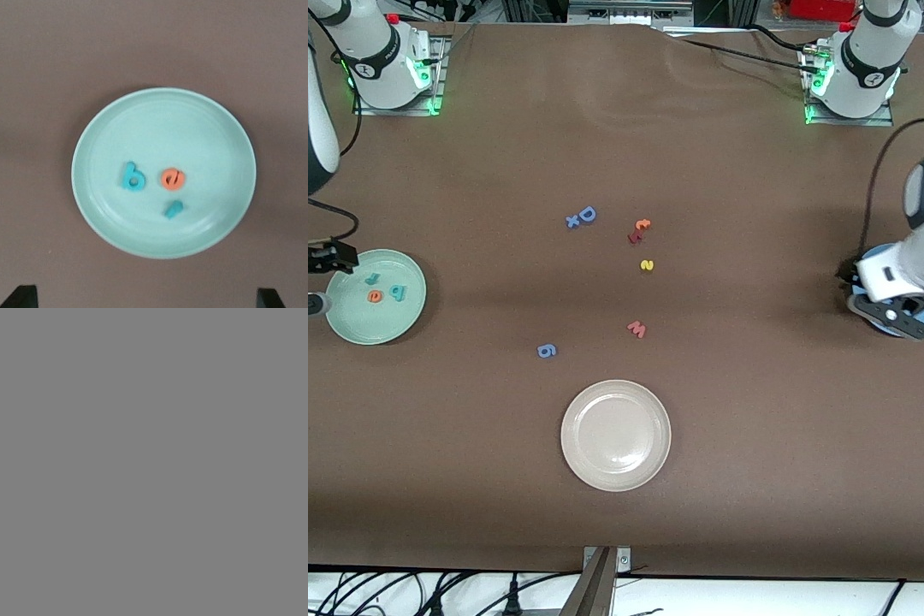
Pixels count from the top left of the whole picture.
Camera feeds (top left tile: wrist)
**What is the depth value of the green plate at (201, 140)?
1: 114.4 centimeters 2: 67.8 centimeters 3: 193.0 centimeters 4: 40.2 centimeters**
4

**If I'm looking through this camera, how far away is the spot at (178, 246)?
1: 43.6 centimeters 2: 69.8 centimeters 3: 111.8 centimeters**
1

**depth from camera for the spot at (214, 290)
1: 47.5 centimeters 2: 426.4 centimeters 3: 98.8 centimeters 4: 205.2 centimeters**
1

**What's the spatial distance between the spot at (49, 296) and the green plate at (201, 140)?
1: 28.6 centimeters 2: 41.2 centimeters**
1

